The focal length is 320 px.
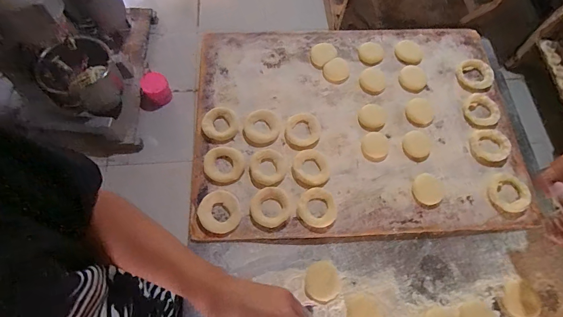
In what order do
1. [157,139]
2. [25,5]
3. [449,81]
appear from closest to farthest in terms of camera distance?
[449,81], [25,5], [157,139]

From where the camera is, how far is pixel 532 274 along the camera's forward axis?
51.5 centimetres

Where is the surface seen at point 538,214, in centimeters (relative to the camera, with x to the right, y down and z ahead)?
(43.8, 9.6, 54.8)

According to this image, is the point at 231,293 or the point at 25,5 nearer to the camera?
the point at 231,293

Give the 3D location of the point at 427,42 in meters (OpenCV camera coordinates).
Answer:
(0.314, -0.249, 0.692)

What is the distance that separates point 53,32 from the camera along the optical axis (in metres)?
1.075

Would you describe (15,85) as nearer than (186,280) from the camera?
No

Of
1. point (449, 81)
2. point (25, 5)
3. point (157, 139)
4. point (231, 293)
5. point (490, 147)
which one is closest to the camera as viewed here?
point (231, 293)

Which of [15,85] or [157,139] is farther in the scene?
[157,139]

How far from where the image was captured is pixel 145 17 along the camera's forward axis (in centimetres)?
182.7

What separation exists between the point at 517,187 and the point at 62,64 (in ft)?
5.317

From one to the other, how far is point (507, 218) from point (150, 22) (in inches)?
76.39

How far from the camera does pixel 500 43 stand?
1.887 m

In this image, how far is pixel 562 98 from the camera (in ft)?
4.858

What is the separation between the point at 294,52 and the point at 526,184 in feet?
1.628

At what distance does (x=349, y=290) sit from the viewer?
505 mm

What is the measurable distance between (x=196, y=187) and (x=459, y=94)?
53.7 cm

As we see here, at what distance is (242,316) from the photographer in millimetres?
339

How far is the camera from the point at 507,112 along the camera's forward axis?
2.110 ft

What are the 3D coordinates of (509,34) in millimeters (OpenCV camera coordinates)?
(1297, -705, 1832)

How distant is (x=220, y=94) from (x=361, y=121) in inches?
10.86

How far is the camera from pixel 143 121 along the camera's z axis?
5.318ft

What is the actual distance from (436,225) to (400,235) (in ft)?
0.207
